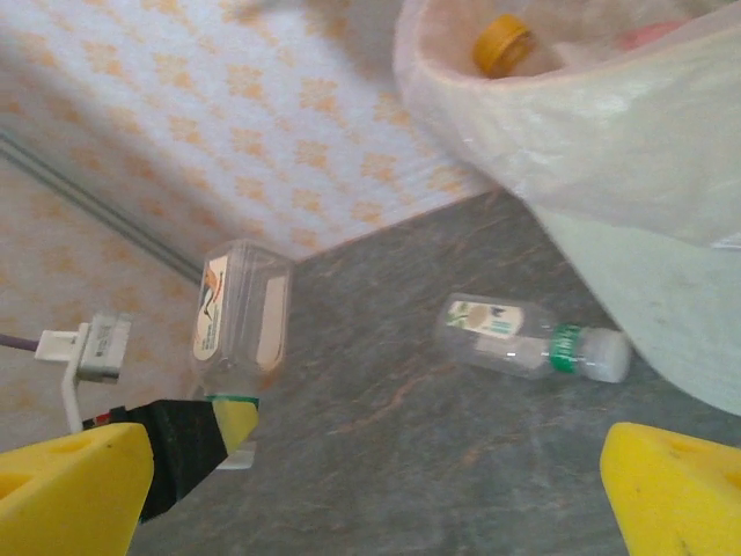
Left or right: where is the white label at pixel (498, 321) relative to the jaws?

Right.

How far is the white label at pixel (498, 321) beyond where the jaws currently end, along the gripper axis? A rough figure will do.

~268 millimeters.

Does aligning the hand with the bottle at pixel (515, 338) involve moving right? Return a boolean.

True

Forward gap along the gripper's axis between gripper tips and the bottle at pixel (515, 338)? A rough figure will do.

~248 millimeters.

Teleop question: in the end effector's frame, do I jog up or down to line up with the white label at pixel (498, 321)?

Down.

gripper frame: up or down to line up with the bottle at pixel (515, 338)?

Down.

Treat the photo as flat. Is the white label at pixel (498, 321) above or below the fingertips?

Above.

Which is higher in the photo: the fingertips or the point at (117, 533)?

The fingertips.

